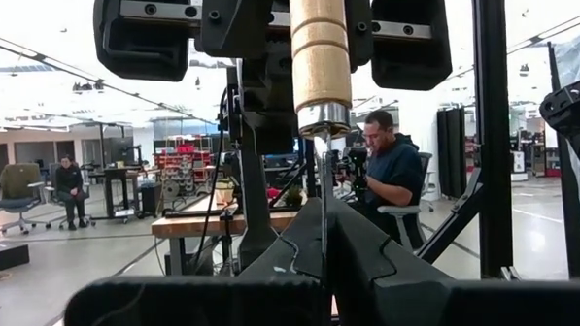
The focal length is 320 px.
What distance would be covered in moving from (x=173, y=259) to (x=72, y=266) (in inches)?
99.90

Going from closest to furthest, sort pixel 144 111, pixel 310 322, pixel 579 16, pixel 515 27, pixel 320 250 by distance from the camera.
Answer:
1. pixel 310 322
2. pixel 320 250
3. pixel 579 16
4. pixel 515 27
5. pixel 144 111

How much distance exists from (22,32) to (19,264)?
8.209 feet

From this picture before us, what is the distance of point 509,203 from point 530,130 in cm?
511.5

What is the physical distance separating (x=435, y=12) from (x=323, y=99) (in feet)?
0.444

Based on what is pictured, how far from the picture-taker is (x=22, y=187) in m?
4.673

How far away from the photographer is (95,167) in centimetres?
495.0

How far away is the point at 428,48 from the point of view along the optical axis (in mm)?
179

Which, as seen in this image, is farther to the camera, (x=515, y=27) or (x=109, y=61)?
(x=515, y=27)

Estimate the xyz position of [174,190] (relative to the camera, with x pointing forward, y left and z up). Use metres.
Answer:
(5.068, 1.846, -0.443)

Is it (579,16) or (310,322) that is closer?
(310,322)

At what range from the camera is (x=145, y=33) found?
16.6 cm

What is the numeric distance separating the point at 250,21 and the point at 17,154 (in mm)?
6145

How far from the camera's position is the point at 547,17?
323.8 cm

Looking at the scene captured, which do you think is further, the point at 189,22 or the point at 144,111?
the point at 144,111

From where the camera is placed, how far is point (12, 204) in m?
4.598

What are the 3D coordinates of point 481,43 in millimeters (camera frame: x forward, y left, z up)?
(444, -276, 173)

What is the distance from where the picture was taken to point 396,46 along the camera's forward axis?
181mm

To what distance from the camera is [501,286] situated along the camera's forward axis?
34 millimetres

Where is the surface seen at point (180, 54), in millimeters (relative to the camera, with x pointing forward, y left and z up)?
(169, 59, 58)

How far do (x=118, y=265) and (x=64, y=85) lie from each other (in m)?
2.981

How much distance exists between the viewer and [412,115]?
4529 millimetres

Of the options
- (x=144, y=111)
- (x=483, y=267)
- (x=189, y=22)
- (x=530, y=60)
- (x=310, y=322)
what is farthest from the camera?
(x=144, y=111)
